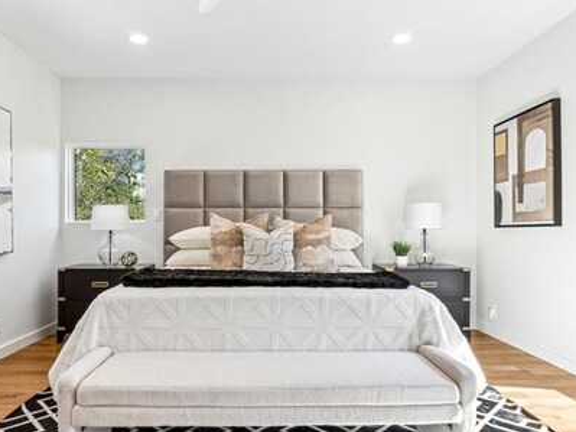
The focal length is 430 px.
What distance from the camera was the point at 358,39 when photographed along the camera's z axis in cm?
363

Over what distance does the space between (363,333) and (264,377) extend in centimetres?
71

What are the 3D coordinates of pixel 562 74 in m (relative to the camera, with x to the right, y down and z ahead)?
(2.08, -1.07, 3.41)

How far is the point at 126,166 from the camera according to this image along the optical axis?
4.51 metres

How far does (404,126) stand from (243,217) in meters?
1.96

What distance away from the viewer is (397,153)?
4.59 m

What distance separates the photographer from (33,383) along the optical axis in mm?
2801

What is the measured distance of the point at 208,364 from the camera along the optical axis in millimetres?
1961

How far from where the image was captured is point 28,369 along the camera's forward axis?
310 cm

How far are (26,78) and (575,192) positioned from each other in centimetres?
464

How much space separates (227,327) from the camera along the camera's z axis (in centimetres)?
226

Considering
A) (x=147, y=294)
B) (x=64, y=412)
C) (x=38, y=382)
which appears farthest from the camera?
(x=38, y=382)

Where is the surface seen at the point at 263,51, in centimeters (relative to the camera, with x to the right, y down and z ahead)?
(-23, -144, 382)

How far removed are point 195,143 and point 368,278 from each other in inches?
104

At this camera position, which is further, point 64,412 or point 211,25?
point 211,25

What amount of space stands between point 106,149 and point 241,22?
2.17 m

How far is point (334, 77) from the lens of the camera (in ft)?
14.8

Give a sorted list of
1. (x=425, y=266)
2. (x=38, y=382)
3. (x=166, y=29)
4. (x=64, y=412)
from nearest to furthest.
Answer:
(x=64, y=412) → (x=38, y=382) → (x=166, y=29) → (x=425, y=266)

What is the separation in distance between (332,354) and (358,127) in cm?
294

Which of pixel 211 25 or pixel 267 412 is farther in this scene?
pixel 211 25

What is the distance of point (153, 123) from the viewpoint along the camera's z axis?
4.48 m

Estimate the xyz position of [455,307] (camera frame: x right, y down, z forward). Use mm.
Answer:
(1553, 856, 4014)
